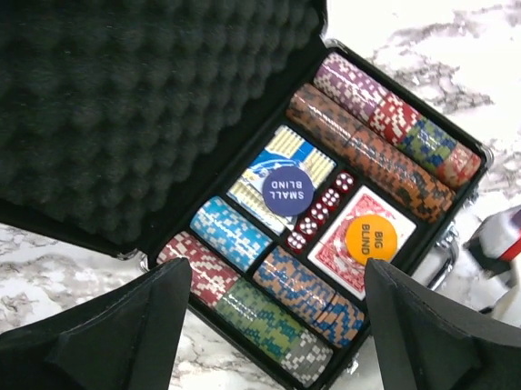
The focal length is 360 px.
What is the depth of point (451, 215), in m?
0.33
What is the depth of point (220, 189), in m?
0.34
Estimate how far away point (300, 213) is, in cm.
32.9
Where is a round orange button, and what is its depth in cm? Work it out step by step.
Pixel: (372, 235)
Opposite edges: (345, 243), (396, 234)
Apparent span = √((396 - 345)² + (243 - 234)²) = 52 px
Real span ≈ 4.8 cm
Distance = focal length · real span / apparent span = 360 · 4.8 / 52 = 33.2 cm
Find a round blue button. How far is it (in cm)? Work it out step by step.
Pixel: (286, 188)
Opposite edges: (266, 202), (310, 180)
Apparent span = √((310 - 266)² + (202 - 180)²) = 49 px
Real span ≈ 4.7 cm
Distance = focal length · real span / apparent span = 360 · 4.7 / 49 = 34.5 cm
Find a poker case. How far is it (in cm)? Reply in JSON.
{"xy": [109, 165], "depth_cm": 25.2}
